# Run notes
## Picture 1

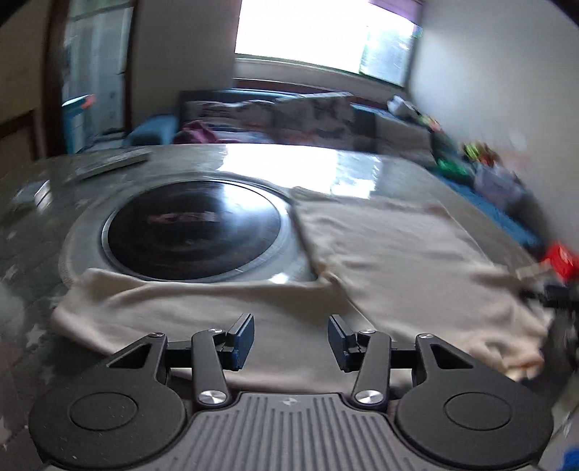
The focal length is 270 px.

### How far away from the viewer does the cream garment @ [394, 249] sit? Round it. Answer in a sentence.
The range from the camera to the cream garment @ [394, 249] is 31 centimeters.

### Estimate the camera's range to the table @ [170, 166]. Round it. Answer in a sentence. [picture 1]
From the lens, the table @ [170, 166] is about 43 centimeters away.

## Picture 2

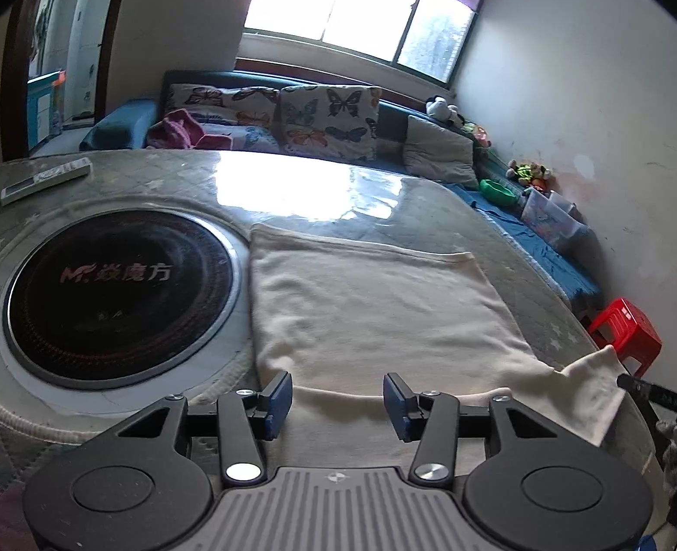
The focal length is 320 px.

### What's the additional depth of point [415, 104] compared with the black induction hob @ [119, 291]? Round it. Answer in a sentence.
The depth of point [415, 104] exceeds that of the black induction hob @ [119, 291] by 216 centimeters.

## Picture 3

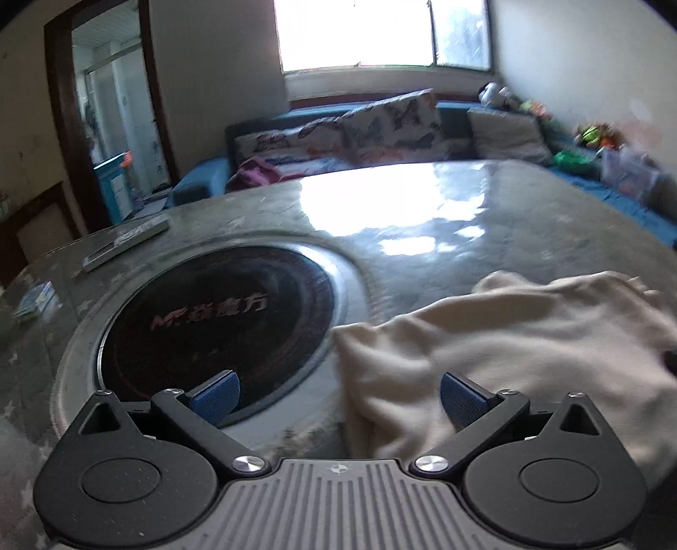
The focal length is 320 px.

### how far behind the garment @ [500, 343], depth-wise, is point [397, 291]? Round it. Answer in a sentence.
The range offset of point [397, 291] beyond the garment @ [500, 343] is 8 centimeters.

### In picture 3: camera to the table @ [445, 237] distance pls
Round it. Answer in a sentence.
Seen from the camera, the table @ [445, 237] lies at a depth of 31 centimeters.

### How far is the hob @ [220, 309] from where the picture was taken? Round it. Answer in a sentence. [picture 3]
The range from the camera to the hob @ [220, 309] is 26 centimeters.

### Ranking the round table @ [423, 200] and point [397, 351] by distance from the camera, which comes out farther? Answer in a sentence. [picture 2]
Between the round table @ [423, 200] and point [397, 351], the more distant from the lens is the round table @ [423, 200].

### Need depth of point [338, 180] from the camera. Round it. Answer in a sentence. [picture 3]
Point [338, 180] lies at roughly 50 centimeters from the camera.

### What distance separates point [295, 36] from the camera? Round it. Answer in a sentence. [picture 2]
In camera coordinates, point [295, 36] has a depth of 207 centimeters.

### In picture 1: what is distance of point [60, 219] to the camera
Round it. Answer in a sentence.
Along the camera's viewing axis, point [60, 219] is 27 centimeters out.

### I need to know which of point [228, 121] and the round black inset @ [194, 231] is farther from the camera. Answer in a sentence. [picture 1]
Of point [228, 121] and the round black inset @ [194, 231], the more remote from the camera is point [228, 121].

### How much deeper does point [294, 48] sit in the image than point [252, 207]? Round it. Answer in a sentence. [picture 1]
The range offset of point [294, 48] beyond point [252, 207] is 180 centimeters.

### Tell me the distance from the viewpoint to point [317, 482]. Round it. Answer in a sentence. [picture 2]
In camera coordinates, point [317, 482] has a depth of 6 centimeters.

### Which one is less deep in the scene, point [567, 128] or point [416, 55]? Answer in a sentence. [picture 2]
Comparing point [567, 128] with point [416, 55], the nearer to the camera is point [567, 128].

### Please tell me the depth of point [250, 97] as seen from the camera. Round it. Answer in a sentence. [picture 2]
The range from the camera to point [250, 97] is 150 centimeters.

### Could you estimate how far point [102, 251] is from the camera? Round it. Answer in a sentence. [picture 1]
The estimated depth of point [102, 251] from the camera is 24 centimeters.

